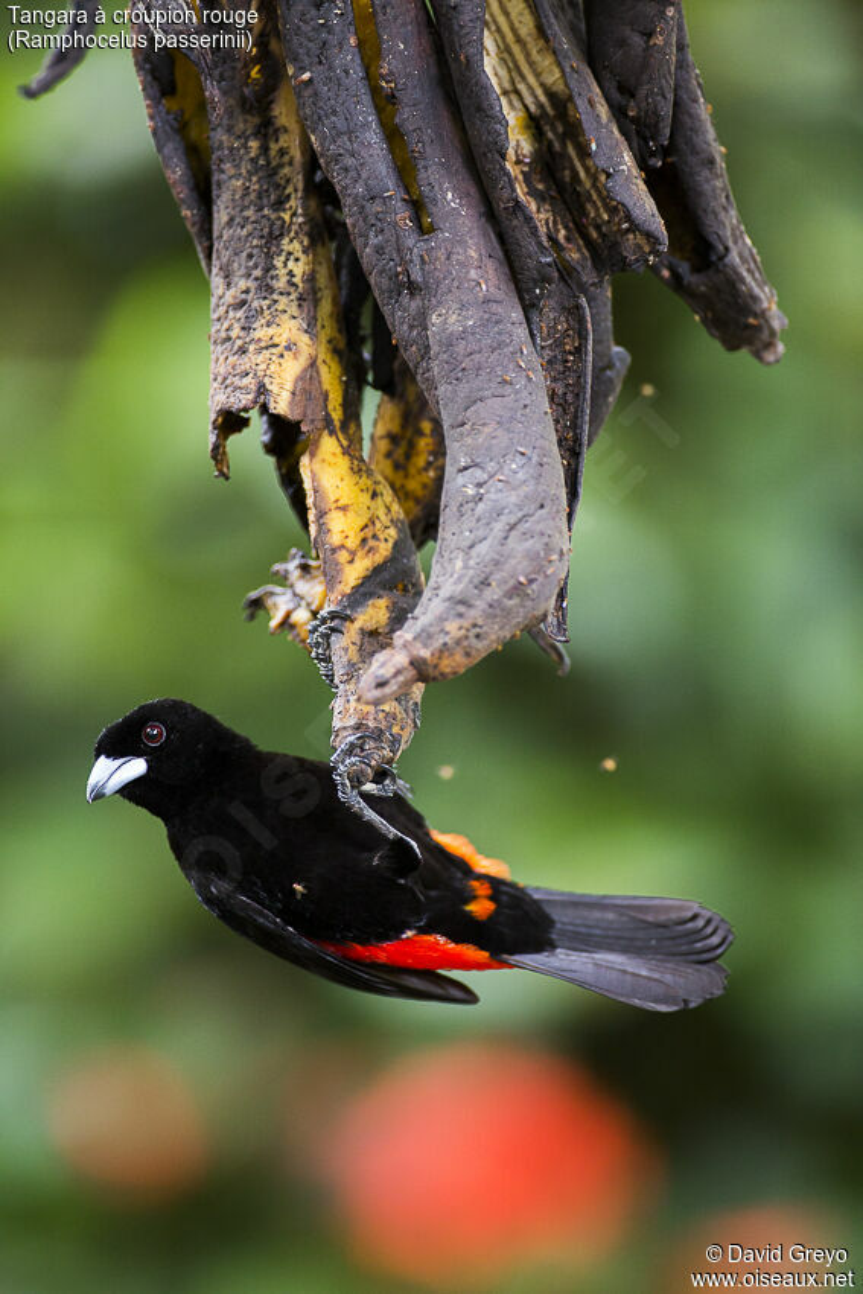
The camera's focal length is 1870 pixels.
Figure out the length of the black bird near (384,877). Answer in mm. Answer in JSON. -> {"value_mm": 161}
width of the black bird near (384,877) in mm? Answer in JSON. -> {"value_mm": 46}
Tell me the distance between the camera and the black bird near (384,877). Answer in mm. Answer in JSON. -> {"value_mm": 433}
